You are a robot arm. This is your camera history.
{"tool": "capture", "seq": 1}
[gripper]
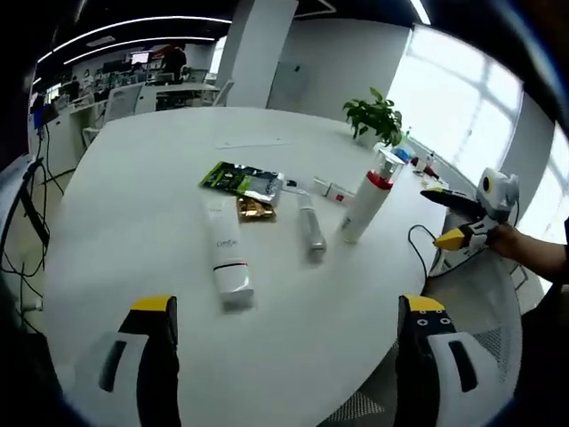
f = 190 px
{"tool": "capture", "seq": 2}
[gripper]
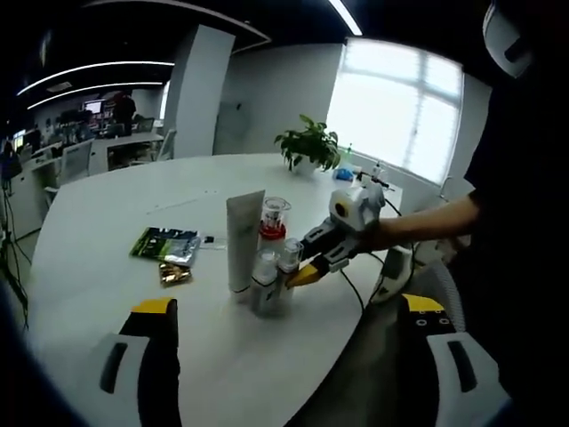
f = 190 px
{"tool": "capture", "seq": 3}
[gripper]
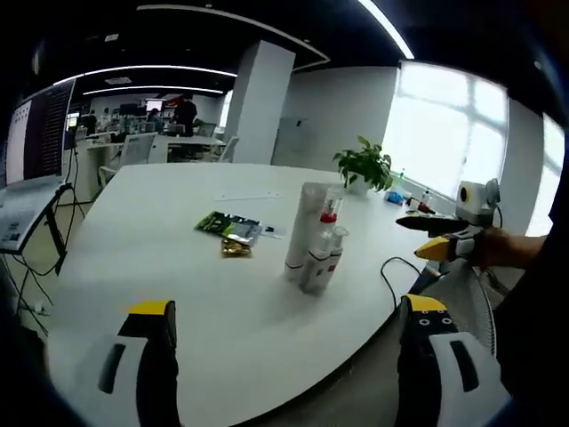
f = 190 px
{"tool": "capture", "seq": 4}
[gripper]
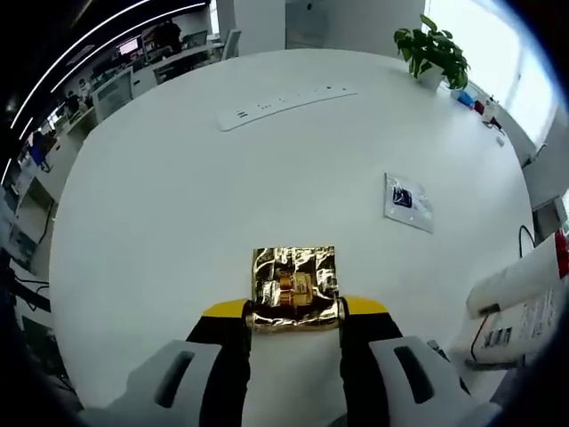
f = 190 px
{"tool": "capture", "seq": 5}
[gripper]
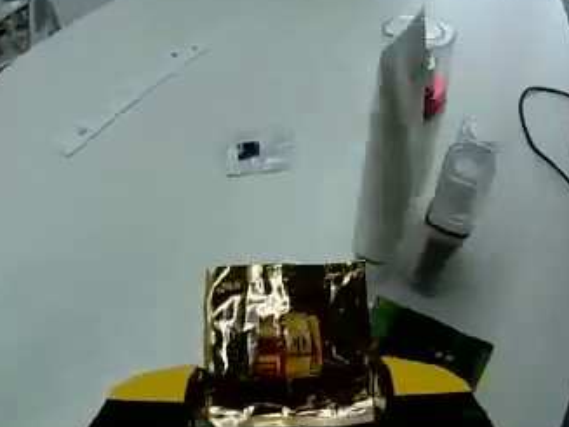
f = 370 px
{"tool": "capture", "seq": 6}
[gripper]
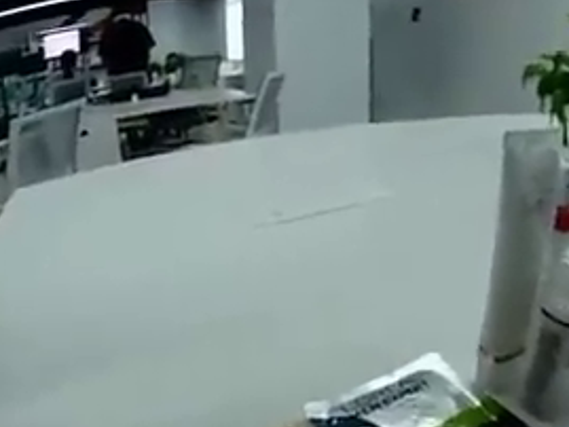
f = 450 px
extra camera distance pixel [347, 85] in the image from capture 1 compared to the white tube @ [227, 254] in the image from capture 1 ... 207.9 centimeters
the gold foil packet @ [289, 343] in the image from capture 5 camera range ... 12.1 centimeters
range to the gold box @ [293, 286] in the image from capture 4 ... 11.4 centimeters
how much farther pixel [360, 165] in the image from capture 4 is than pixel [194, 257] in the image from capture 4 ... 5.5 centimeters
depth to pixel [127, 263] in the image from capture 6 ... 54.0 centimeters
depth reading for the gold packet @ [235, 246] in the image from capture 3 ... 39.4 centimeters
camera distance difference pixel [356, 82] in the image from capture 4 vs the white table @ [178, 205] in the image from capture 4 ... 19.7 centimeters
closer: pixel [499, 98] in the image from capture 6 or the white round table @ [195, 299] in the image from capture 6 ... the white round table @ [195, 299] in the image from capture 6
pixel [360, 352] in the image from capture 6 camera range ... 34.4 centimeters
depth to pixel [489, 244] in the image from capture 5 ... 27.3 centimeters
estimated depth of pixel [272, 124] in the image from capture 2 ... 287.5 centimeters
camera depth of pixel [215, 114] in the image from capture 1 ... 76.5 centimeters
